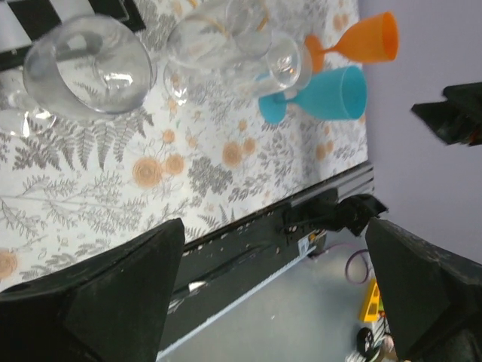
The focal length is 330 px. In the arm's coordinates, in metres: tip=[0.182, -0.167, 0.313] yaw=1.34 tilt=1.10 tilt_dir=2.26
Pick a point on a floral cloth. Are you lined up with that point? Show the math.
Floral cloth: pixel (71, 188)
Going straight down, the gripper lands at: (60, 186)
Error right in the picture ≈ 0.009 m
Error up in the picture ≈ -0.003 m
Picture right, in the arm's axes = (cos(yaw), sin(yaw)) = (cos(1.34), sin(1.34)) = (0.229, 0.973)
Picture up, in the arm's axes = (-sin(yaw), cos(yaw)) = (-0.973, 0.229)
Move = error right · picture right + error up · picture up = 0.009 · (0.229, 0.973) + (-0.003) · (-0.973, 0.229) = (0.005, 0.008) m
Goal = tip + move = (0.182, -0.167) + (0.005, 0.008) = (0.187, -0.159) m
Length of the move = √(0.005² + 0.008²) = 0.009 m
Lined up (within 0.02 m)? 0.009 < 0.02, so yes
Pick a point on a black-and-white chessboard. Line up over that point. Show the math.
Black-and-white chessboard: pixel (4, 24)
Going straight down, the gripper lands at: (60, 186)
Error right in the picture ≈ -0.042 m
Error up in the picture ≈ 0.149 m
Picture right, in the arm's axes = (cos(yaw), sin(yaw)) = (cos(1.34), sin(1.34)) = (0.229, 0.973)
Picture up, in the arm's axes = (-sin(yaw), cos(yaw)) = (-0.973, 0.229)
Move = error right · picture right + error up · picture up = -0.042 · (0.229, 0.973) + 0.149 · (-0.973, 0.229) = (-0.155, -0.007) m
Goal = tip + move = (0.182, -0.167) + (-0.155, -0.007) = (0.027, -0.174) m
Length of the move = √((-0.155)² + (-0.007)²) = 0.155 m
Already lined up (within 0.02 m)? 0.155 ≥ 0.02, so no
